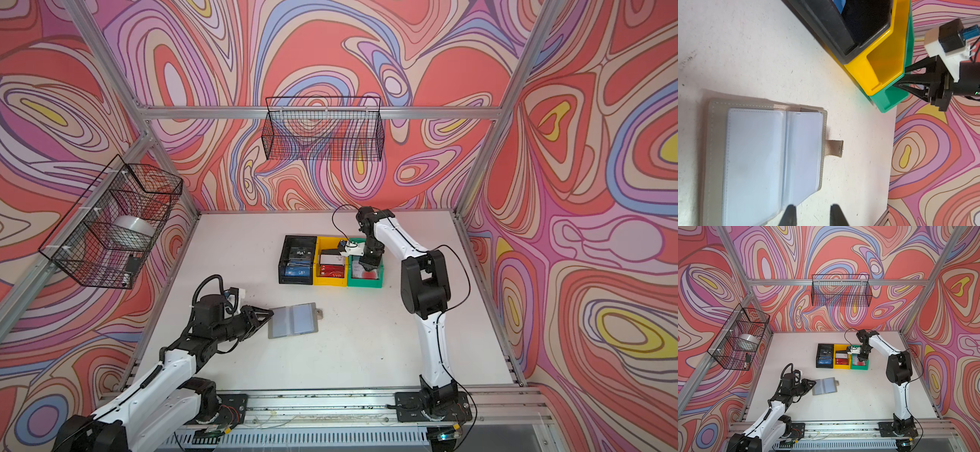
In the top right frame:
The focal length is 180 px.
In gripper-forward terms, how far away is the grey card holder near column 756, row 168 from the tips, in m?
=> 0.053 meters more.
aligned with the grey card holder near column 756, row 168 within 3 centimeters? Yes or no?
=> no
